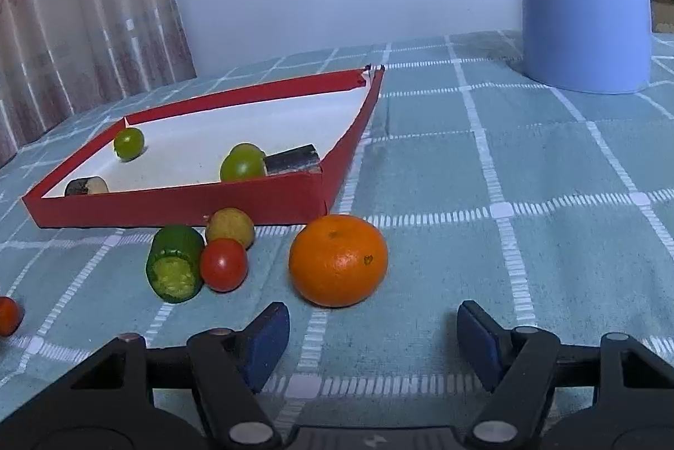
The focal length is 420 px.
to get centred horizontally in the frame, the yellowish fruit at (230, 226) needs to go right.
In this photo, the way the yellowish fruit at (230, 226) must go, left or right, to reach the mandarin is right.
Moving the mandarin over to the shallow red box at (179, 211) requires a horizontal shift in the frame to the left.
